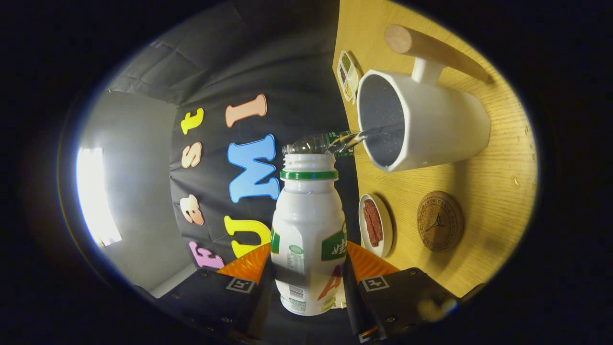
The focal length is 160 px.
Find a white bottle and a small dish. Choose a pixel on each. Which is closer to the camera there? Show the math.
White bottle: pixel (308, 230), depth ≈ 9.1 cm
Small dish: pixel (376, 225), depth ≈ 35.3 cm
Depths: 9.1 < 35.3
Answer: white bottle
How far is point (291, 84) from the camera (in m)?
0.691
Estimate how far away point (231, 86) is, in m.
0.695
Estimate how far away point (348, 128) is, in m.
0.690
